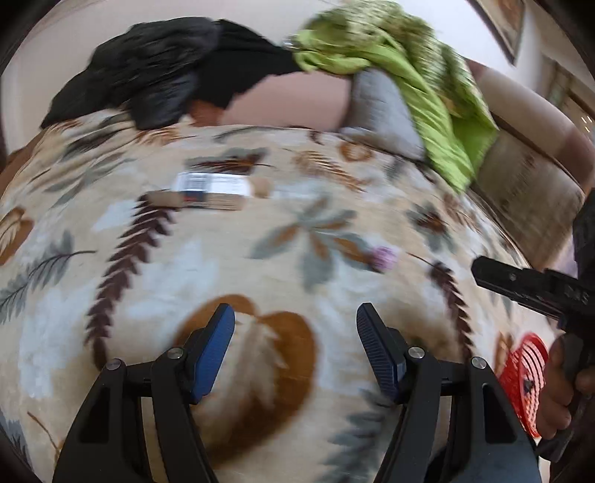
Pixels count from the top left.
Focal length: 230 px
measured depth of the surface at (441,236) - 13.9 in
the surface at (258,142) depth beyond the surface at (145,285) - 10.1 in
the surface at (464,106) camera distance - 21.7 in
range the surface at (258,142) to the surface at (248,375) - 16.6 in
the surface at (253,122) depth value - 21.3 in
